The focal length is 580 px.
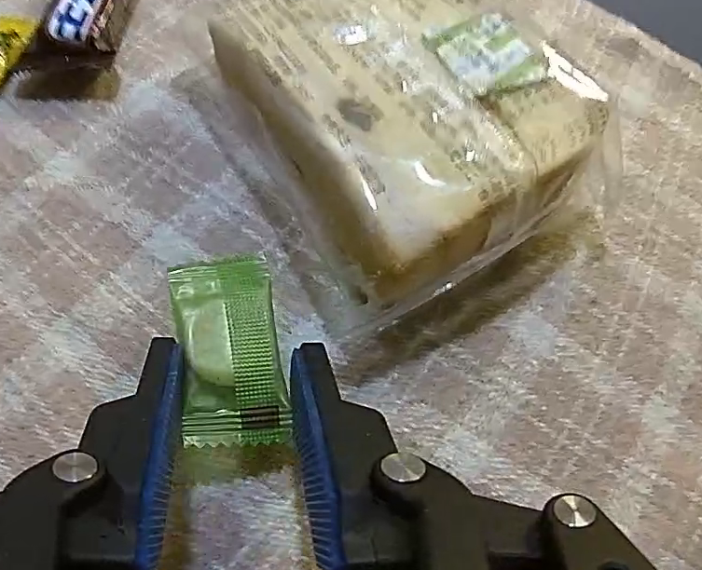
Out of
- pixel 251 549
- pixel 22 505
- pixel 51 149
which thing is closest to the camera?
pixel 22 505

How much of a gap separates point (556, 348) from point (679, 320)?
1.87 inches

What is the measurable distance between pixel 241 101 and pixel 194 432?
0.327 feet

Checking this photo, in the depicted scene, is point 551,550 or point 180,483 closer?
point 551,550

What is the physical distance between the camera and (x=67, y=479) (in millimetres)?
69

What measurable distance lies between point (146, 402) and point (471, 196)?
0.09m

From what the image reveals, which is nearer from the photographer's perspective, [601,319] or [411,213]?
[411,213]

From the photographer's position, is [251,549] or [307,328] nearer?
[251,549]

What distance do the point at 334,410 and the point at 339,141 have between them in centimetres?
7.1

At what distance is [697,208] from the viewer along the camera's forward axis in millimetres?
181

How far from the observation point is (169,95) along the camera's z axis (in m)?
0.18

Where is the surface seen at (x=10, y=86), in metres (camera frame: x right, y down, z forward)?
(-0.124, -0.073, 0.176)

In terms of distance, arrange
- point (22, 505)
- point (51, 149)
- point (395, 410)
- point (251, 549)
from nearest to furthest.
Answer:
point (22, 505) < point (251, 549) < point (395, 410) < point (51, 149)

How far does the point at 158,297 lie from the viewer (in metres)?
0.15

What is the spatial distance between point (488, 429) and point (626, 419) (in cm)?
4.3

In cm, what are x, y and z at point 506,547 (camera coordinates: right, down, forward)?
(2.3, 3.6, 7.3)

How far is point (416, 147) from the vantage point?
0.454 ft

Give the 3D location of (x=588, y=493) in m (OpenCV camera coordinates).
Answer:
(0.064, 0.055, 0.135)

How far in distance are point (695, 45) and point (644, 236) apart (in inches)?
21.03

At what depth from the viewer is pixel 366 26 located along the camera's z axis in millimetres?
154

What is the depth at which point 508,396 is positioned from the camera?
14.6 centimetres

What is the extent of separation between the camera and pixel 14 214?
152 mm

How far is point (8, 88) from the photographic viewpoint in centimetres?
17.5
